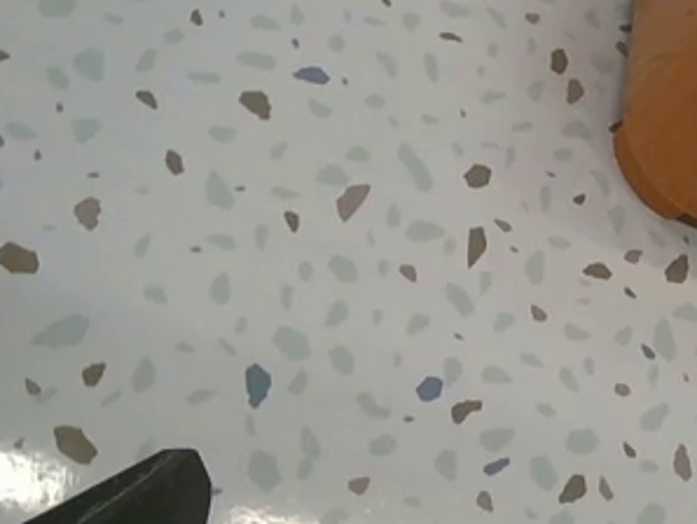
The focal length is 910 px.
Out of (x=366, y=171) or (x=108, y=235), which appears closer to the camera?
(x=108, y=235)

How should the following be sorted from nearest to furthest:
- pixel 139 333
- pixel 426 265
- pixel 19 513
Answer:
pixel 19 513
pixel 139 333
pixel 426 265

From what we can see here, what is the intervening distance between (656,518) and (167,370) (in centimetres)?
27.0

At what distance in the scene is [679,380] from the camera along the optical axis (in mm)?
517

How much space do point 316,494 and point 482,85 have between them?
27.0 cm

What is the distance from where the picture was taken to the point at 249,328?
1.535 feet

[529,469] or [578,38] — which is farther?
[578,38]

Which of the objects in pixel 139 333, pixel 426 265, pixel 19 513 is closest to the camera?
pixel 19 513

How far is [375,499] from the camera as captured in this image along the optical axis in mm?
448

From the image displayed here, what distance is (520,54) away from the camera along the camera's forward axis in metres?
0.580

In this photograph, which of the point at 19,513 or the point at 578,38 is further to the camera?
the point at 578,38

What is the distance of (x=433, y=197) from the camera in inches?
20.60

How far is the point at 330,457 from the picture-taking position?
452 mm

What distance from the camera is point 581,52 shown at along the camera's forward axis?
0.595 meters

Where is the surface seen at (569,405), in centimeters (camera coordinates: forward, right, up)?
(49.3, 12.2, -8.0)

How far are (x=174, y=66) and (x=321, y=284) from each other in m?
0.142

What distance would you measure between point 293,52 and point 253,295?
15.0cm

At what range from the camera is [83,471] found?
0.424m

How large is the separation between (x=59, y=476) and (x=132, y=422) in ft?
0.123

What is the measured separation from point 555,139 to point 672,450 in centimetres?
20.4

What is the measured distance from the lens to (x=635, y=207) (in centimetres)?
55.8

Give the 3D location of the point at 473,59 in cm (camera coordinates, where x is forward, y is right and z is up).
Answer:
(56.9, 7.8, 12.5)

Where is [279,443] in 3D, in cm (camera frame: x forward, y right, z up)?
(44.8, -3.2, -8.8)
